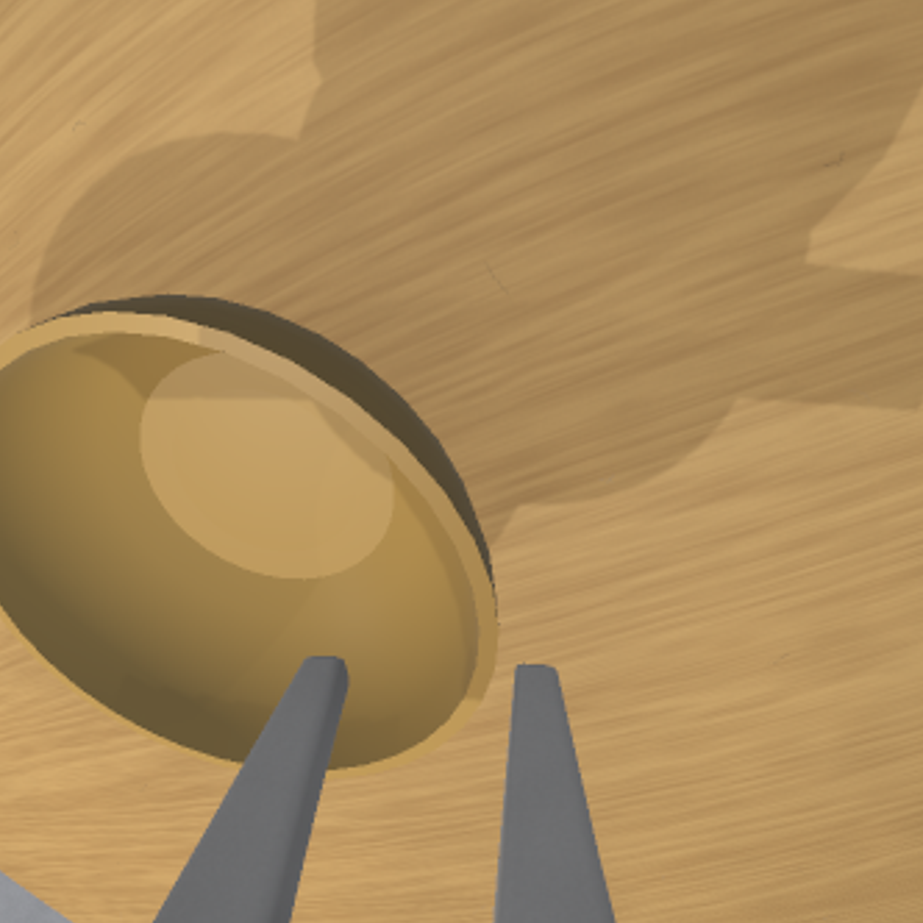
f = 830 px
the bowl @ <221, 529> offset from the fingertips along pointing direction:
42 millimeters
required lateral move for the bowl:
left
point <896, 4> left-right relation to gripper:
right
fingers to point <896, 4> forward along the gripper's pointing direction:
40 millimeters
